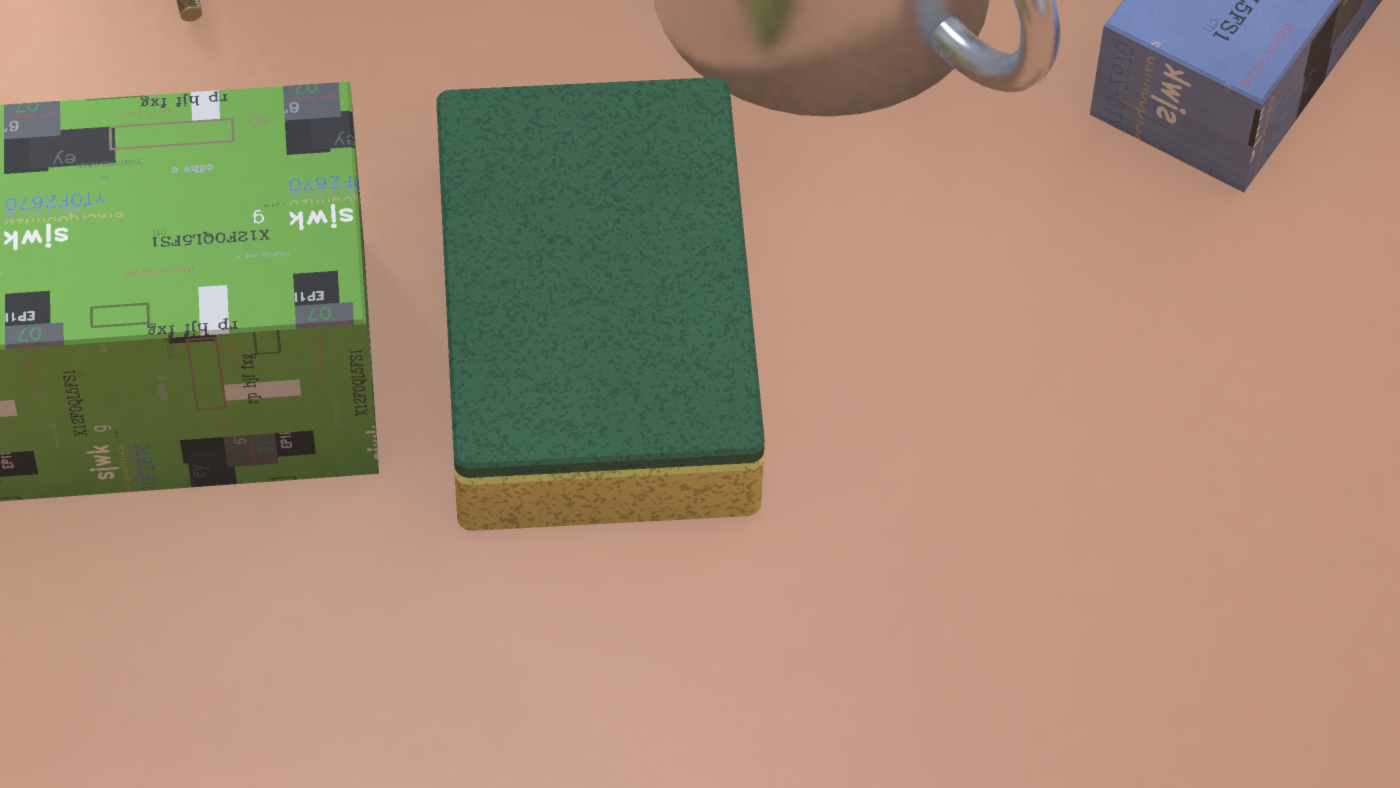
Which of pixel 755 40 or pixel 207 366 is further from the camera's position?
pixel 755 40

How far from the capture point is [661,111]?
1031 mm

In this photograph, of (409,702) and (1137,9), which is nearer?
(409,702)

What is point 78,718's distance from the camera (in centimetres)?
96.6

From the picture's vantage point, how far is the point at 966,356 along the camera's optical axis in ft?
3.375

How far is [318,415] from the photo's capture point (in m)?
0.981

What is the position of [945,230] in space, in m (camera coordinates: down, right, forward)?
(-0.042, 0.063, 1.050)

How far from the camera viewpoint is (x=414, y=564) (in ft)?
3.254

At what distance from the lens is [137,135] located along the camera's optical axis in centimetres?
98.0

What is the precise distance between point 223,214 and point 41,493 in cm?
8.7

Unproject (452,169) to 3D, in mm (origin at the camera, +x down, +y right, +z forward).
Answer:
(-56, -61, 1020)

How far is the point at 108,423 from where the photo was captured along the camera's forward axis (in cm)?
97.5

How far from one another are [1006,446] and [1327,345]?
3.46 inches

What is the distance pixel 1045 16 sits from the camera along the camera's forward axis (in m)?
1.014

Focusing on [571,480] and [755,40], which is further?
[755,40]

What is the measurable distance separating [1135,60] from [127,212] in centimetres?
26.0

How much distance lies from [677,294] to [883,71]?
9.8cm
